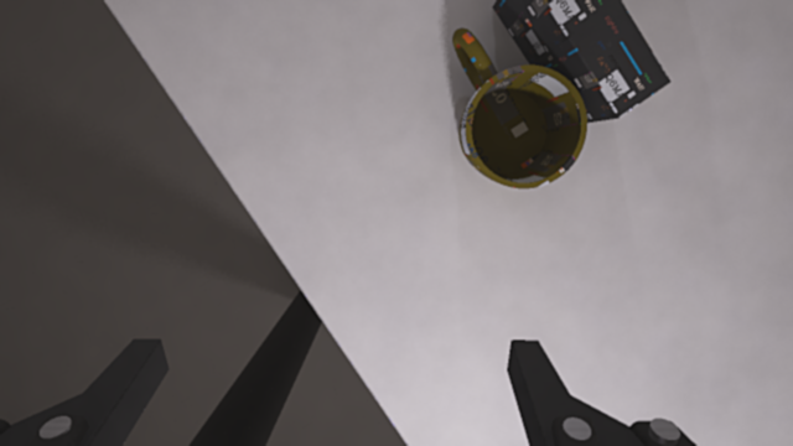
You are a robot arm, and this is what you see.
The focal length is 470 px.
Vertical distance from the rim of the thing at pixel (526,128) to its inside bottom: 2.3 inches
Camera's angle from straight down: 9°
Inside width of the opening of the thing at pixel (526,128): 2.6 inches
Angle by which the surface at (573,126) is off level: 89°
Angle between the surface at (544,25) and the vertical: 0°
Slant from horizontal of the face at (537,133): 0°
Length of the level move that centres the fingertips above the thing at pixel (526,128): 4.3 inches
